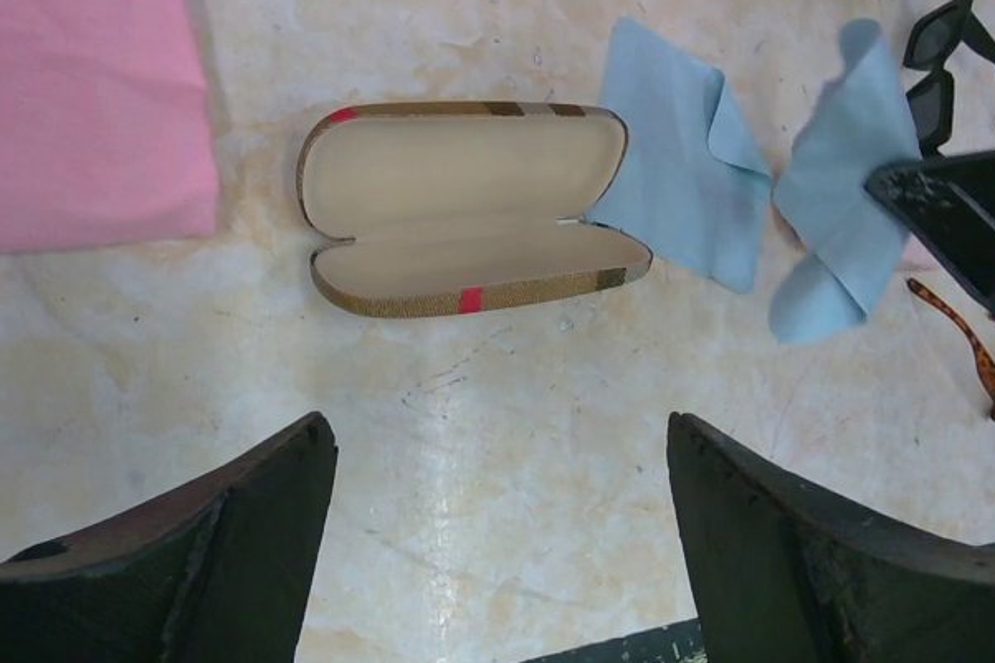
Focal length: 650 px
The side of the gripper that the light-blue cloth at 693,182 is on is the right.
The left/right displacement of the brown plaid case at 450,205 relative to the tool tip is 2.5 cm left.
Along where the gripper points, the separation between its tips and the light-blue cloth at 693,182 is 25.0 cm.
